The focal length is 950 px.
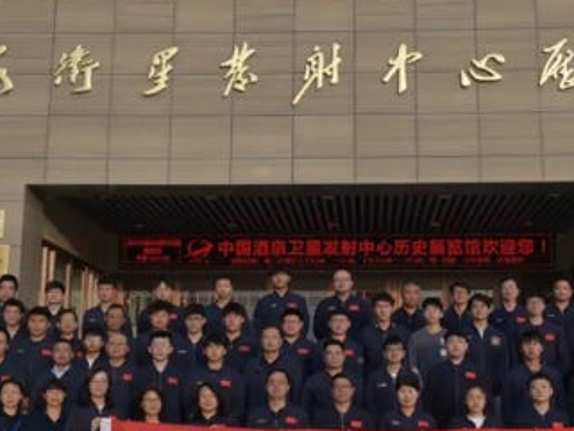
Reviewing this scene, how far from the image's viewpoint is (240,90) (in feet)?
41.6

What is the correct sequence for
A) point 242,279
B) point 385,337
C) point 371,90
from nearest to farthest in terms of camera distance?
1. point 385,337
2. point 371,90
3. point 242,279

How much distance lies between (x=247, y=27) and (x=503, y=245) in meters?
6.61

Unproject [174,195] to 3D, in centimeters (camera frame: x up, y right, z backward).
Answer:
(28, -158, -1339)

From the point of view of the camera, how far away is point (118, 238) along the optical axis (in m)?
17.1

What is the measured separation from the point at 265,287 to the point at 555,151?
685 centimetres

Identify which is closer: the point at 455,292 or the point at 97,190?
the point at 455,292

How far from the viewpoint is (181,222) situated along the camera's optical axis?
16042 mm

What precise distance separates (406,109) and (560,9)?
2.48 meters

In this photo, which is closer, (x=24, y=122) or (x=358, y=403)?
(x=358, y=403)

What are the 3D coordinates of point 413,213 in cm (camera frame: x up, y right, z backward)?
(3, 202, -1500)

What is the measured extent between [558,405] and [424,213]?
8.00 meters

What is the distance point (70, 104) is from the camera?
1276 centimetres

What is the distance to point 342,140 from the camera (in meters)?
12.5

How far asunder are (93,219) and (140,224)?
0.80 metres

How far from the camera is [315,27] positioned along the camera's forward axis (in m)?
12.8

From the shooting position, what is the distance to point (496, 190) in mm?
12800

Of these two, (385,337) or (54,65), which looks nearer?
(385,337)

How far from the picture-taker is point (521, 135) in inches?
488

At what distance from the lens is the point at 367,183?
12.5 metres

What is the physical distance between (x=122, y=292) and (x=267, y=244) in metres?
2.82

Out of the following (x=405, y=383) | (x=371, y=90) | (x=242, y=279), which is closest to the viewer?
(x=405, y=383)

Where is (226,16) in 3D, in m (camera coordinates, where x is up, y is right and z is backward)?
(2.70, -0.82, -12.88)
